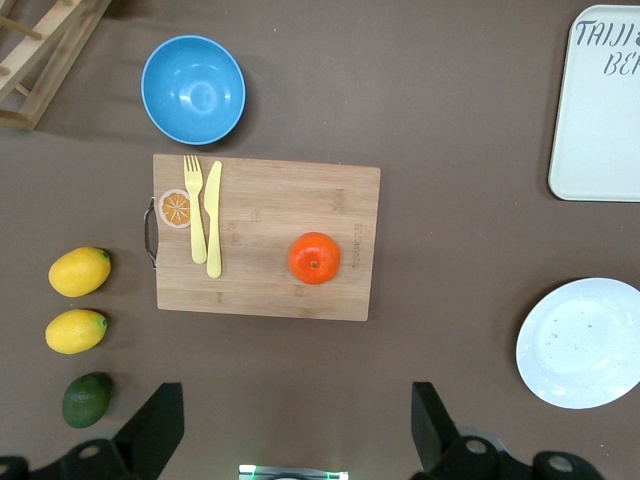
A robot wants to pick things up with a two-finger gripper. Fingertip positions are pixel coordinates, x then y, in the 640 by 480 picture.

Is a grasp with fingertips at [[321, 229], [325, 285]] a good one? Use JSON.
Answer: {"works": true}

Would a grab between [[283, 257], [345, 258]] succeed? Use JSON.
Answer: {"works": true}

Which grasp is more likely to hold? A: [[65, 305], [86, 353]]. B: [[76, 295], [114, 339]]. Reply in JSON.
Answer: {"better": "A", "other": "slips"}

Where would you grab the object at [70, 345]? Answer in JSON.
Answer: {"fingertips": [[60, 306], [98, 350]]}

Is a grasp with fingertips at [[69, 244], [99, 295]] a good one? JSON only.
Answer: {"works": true}

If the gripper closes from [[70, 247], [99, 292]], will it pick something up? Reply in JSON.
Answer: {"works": true}

